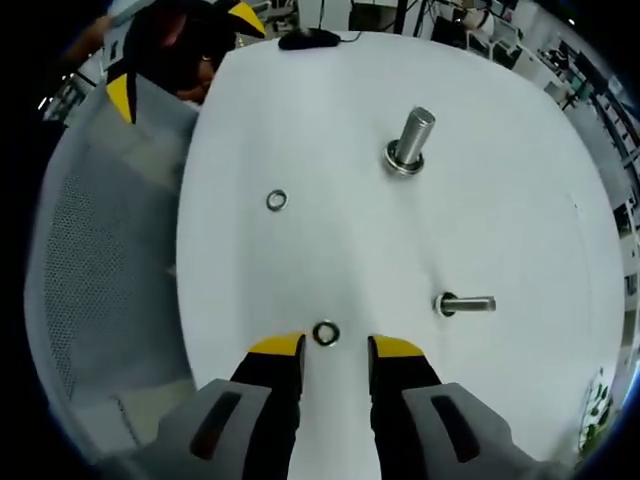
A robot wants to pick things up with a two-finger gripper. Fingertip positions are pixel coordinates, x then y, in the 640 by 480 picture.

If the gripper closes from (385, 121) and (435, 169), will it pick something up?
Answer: Yes

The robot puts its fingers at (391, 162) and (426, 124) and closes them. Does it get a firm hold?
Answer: Yes

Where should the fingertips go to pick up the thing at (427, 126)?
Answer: [[387, 131], [435, 154]]

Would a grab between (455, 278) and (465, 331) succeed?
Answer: Yes

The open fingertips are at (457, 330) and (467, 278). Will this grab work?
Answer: Yes

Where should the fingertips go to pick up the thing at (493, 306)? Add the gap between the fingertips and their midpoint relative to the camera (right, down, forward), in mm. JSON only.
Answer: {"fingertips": [[457, 327], [467, 281]], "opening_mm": 32, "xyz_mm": [90, 39, 116]}

